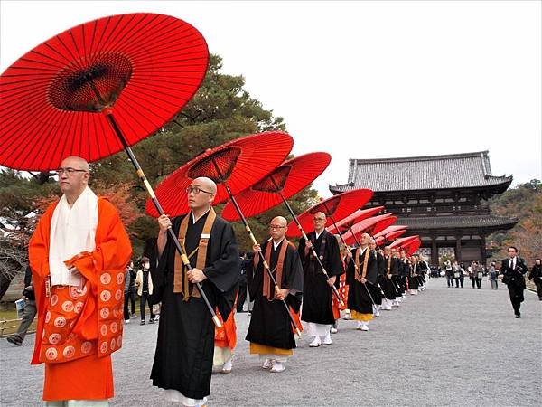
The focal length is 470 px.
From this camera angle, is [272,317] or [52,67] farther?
[272,317]

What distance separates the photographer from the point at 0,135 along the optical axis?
3.48 meters

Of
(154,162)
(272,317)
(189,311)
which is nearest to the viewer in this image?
(189,311)

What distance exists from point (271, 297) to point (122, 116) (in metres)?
3.37

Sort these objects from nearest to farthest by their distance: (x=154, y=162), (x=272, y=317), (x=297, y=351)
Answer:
1. (x=272, y=317)
2. (x=297, y=351)
3. (x=154, y=162)

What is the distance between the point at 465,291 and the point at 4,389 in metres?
24.3

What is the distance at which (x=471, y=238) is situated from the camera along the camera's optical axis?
152 feet

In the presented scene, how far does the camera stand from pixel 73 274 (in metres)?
3.39

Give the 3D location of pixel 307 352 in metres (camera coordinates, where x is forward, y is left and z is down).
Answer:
(7.66, -0.59, 2.41)

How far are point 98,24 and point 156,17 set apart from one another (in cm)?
52

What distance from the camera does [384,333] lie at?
31.8ft

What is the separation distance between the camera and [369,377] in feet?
18.5

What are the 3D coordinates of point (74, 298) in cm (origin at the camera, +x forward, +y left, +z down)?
(337, 140, 67)

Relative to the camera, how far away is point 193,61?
3889 mm

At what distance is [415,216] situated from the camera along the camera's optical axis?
4872 centimetres

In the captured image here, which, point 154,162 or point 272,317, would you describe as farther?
point 154,162

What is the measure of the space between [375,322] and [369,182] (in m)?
42.6

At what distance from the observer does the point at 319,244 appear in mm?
8375

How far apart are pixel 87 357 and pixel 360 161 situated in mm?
55186

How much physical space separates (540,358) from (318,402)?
3.96 m

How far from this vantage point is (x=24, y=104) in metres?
3.38

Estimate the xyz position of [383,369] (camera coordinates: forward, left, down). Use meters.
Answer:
(6.08, -1.45, 2.13)

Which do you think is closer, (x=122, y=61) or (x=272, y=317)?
(x=122, y=61)
